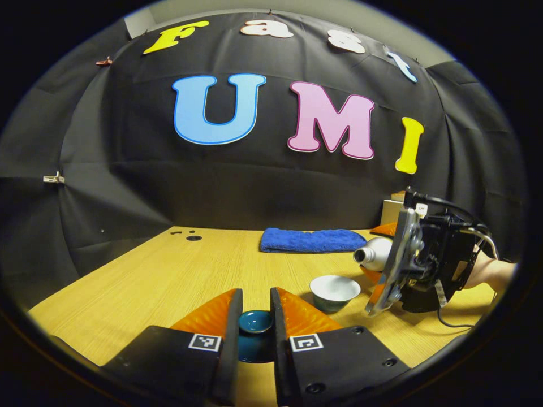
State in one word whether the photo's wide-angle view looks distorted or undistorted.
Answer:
distorted
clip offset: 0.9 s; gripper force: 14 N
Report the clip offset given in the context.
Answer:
0.9 s
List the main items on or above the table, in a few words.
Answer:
folded blue cloth, white cup, white bottle, teal object, grippers
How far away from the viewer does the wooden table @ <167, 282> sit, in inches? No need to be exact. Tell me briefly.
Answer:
Looks like 10 inches.
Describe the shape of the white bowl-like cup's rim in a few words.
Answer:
round, circular rim
